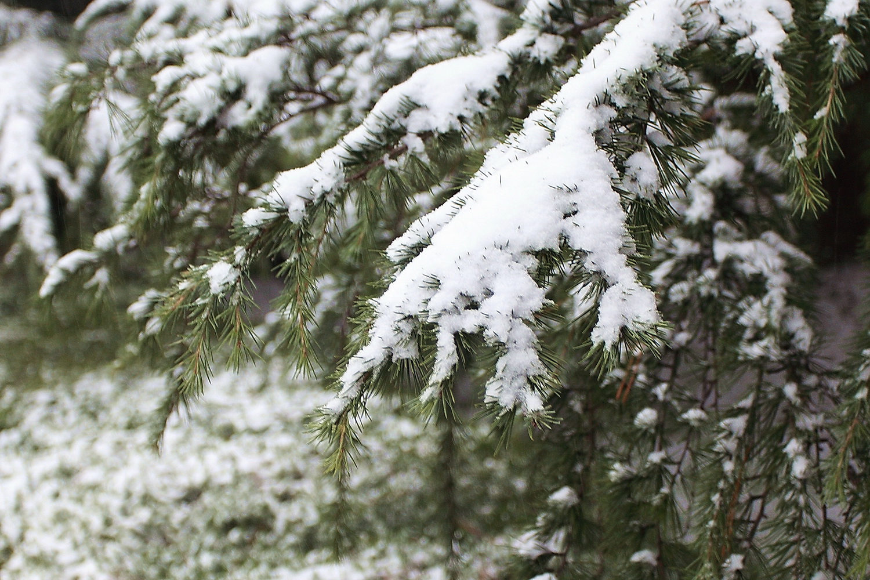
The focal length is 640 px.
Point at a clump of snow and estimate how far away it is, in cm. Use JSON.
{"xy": [65, 269], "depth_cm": 79.2}
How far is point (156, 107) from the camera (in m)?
0.76
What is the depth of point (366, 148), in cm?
64.5
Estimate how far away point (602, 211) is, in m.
0.50
